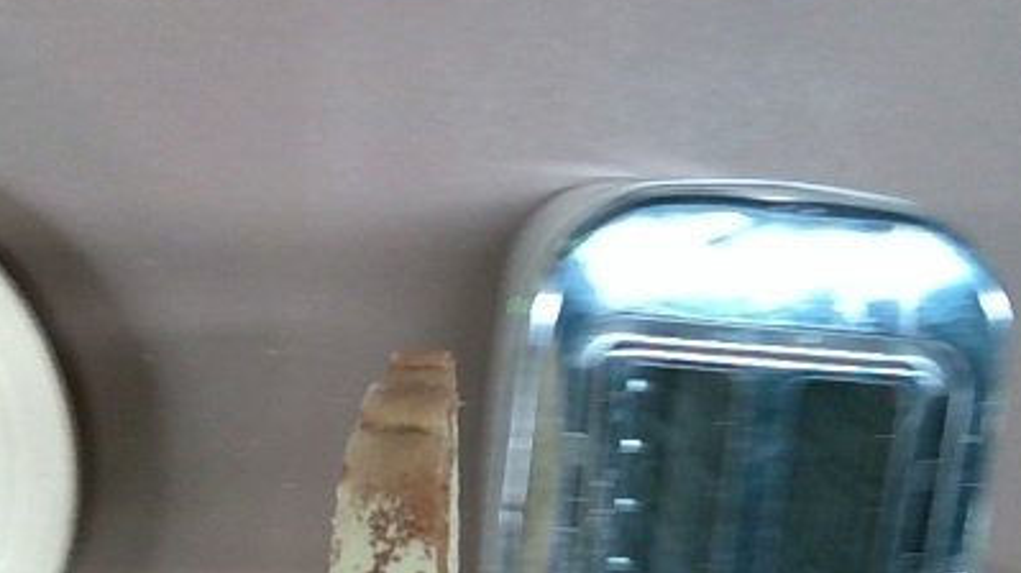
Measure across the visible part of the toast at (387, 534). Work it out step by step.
Real span ≈ 2.0 cm
Edge pixels: (331, 534), (459, 534)
Span in pixels = 459 - 331 = 128 px
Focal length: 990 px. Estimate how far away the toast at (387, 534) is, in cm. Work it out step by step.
Depth = focal length · real span / span in pixels = 990 · 2.0 / 128 = 15.5 cm
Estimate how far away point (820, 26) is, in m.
0.457
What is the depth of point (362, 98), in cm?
46.6
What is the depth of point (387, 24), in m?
0.460
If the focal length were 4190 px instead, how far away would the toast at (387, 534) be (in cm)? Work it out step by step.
Depth = focal length · real span / span in pixels = 4190 · 2.0 / 128 = 65.5 cm
